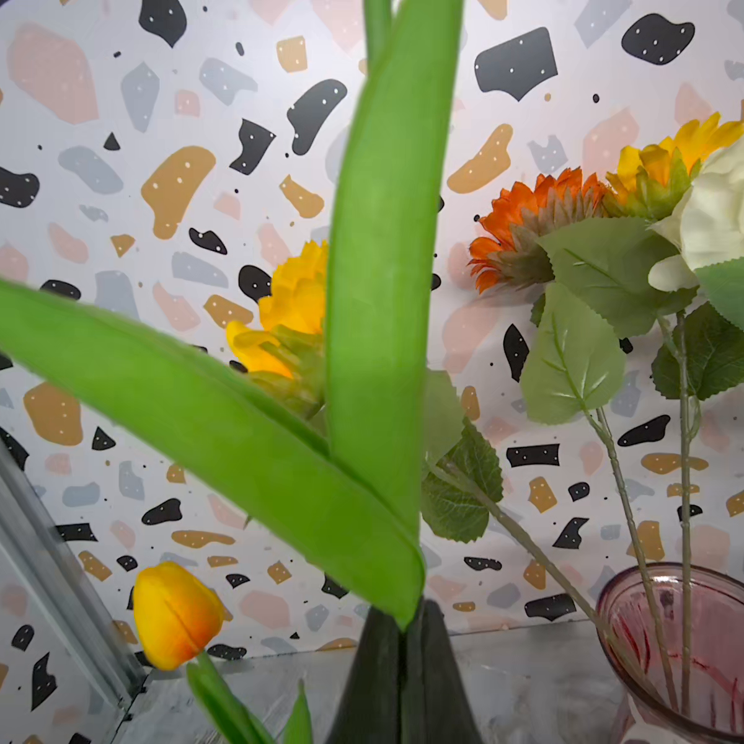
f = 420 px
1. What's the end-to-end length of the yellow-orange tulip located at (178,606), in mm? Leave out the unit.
43
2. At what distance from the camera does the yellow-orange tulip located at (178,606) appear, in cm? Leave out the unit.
18.6
